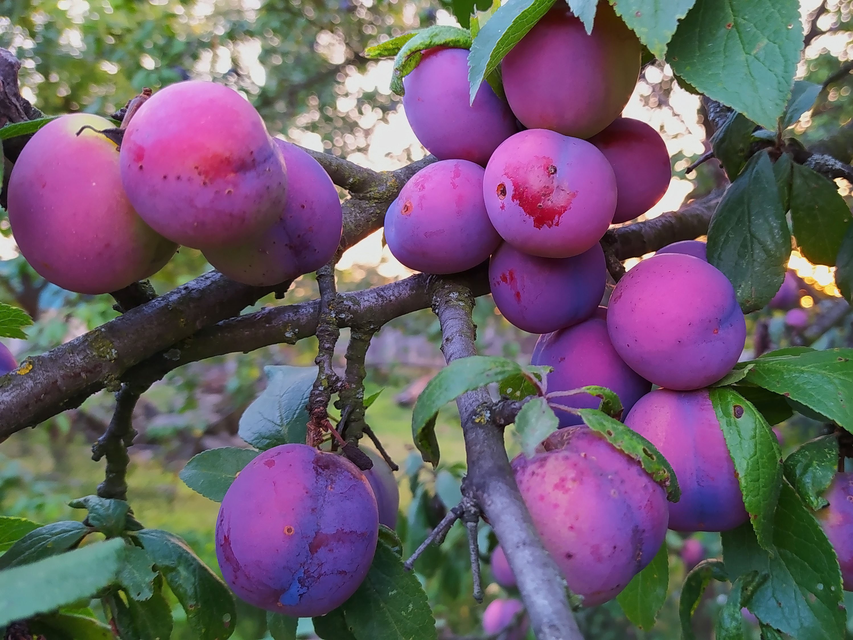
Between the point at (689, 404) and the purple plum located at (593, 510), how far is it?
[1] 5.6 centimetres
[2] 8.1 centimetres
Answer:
1
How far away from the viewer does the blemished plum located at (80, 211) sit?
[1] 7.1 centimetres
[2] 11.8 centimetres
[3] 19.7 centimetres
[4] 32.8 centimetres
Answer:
3
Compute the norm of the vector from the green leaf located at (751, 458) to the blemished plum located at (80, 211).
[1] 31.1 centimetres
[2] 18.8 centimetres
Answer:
2
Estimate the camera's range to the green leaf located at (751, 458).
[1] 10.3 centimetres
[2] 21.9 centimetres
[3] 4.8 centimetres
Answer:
2
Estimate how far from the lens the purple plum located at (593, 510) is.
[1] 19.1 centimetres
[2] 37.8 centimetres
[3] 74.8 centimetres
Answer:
1
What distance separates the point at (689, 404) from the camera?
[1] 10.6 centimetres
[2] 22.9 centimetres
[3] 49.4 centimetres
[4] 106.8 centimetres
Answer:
2
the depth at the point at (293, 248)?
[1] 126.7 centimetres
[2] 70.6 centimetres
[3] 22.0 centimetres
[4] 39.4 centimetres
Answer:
3
